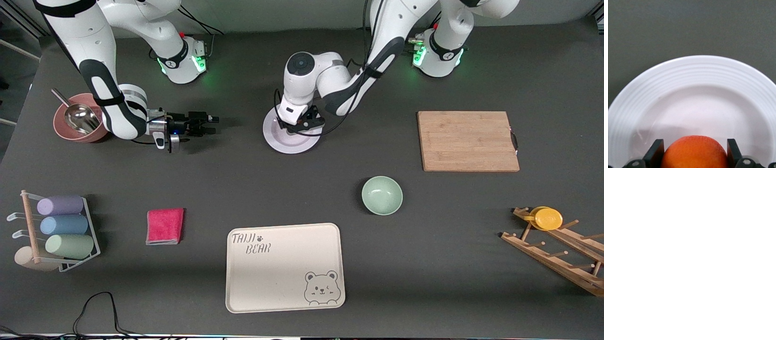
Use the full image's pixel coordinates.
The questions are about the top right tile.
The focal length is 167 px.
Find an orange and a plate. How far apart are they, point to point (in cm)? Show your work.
Orange: pixel (692, 164), depth: about 12.3 cm
Plate: pixel (696, 93), depth: about 19.0 cm
Offset across the image: about 5.1 cm
Depth offset = 19.0 - 12.3 = 6.7 cm
Straight-line distance = sqrt(offset across the image^2 + depth offset^2) = sqrt(5.1^2 + 6.7^2) = 8.4 cm
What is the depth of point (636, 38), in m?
0.187
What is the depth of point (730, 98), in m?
0.191
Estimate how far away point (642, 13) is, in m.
0.183
